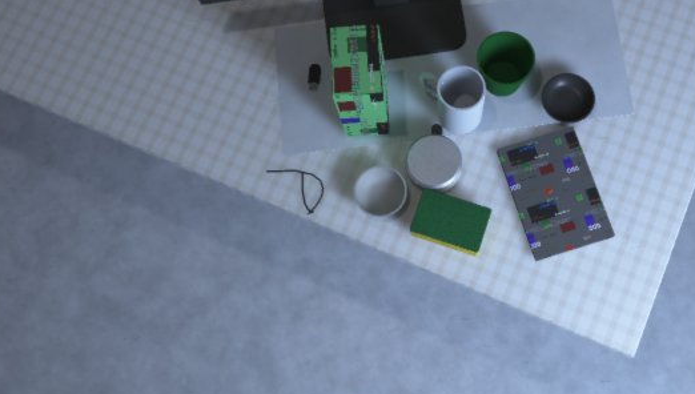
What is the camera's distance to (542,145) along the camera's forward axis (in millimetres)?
1170

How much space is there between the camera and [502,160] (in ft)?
3.842

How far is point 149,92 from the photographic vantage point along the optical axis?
1.273 meters

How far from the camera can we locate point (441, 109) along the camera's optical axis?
1141 millimetres

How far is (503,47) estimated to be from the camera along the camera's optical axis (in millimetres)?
1180

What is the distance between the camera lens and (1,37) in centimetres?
132.5

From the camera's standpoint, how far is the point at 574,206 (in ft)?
3.746

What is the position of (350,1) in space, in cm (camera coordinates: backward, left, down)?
(-126.1, -0.6, -31.3)

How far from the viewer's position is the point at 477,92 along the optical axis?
1.168 metres

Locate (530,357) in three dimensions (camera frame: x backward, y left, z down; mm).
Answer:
(-1949, -460, 403)

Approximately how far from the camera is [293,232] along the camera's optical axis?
2096 mm

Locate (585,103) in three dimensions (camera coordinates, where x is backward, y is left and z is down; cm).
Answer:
(-118.0, -36.4, -14.4)

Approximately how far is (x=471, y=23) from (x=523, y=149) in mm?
227
